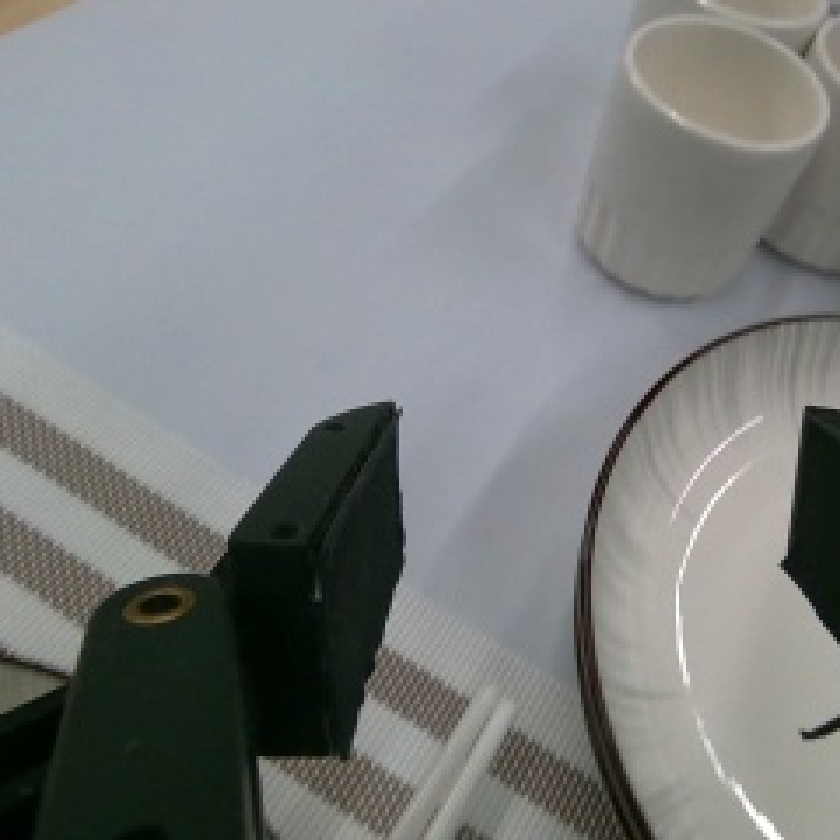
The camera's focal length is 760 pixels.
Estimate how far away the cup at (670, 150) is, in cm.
22.1
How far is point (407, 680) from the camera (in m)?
0.18
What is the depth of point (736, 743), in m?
0.17
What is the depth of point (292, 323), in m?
0.23
